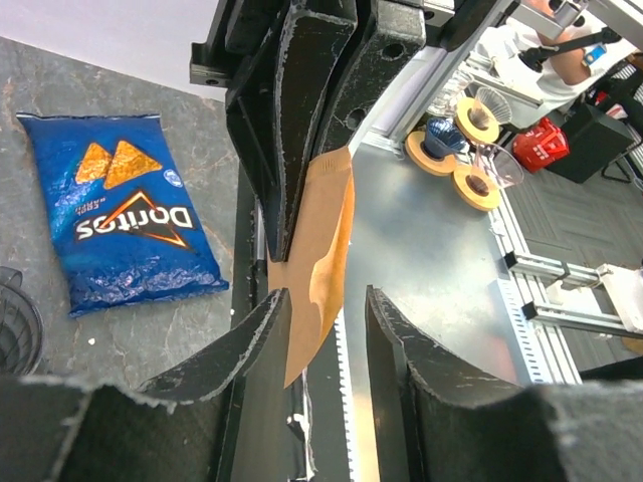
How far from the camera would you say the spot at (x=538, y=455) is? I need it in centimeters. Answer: 3.1 cm
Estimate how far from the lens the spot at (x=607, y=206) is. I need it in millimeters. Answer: 3091 mm
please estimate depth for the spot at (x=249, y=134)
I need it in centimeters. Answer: 21.6 cm
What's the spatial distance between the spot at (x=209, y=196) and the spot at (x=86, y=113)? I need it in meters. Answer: 0.216 m
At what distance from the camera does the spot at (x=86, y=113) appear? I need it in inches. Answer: 25.3 in
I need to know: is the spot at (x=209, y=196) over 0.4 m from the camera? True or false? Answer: true
